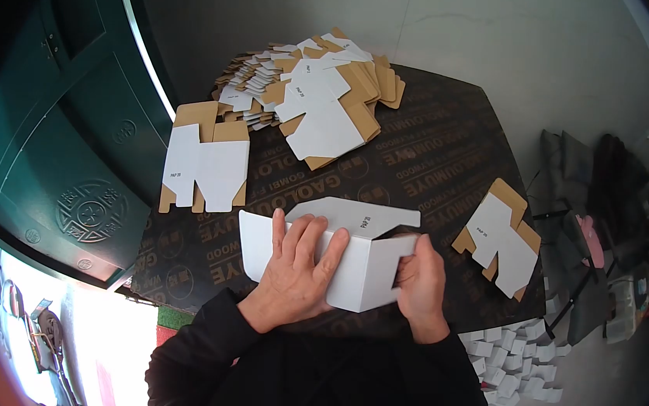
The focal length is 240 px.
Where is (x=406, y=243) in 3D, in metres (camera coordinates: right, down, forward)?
(0.100, 0.049, 0.278)

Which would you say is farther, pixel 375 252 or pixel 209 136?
pixel 209 136

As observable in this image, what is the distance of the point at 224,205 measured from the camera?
0.425 m

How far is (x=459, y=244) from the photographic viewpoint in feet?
1.340

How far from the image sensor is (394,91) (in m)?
0.566

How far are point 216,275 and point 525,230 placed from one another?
2.156 feet

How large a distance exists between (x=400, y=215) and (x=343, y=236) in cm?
9.3

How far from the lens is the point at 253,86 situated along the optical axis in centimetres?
49.4

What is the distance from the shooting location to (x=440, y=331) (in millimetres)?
260

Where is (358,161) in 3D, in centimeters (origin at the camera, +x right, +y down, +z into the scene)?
(7.1, -8.6, 48.9)

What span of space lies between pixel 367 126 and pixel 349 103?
0.218ft

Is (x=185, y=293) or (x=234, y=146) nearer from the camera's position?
(x=185, y=293)

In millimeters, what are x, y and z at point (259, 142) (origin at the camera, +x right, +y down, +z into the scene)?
(-145, -133, 503)

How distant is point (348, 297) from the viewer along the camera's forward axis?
290mm

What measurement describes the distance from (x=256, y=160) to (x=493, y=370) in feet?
4.949

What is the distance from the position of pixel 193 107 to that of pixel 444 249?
0.616 meters

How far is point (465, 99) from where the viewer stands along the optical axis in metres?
0.627

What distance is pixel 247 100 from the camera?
499 millimetres

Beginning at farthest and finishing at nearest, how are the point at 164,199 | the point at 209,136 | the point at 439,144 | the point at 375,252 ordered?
1. the point at 439,144
2. the point at 209,136
3. the point at 164,199
4. the point at 375,252

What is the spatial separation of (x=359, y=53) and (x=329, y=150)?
13.27 inches

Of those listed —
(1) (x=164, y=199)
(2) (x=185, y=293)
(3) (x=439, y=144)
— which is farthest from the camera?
(3) (x=439, y=144)

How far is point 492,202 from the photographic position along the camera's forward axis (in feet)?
1.480

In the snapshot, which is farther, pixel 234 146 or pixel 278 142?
pixel 278 142
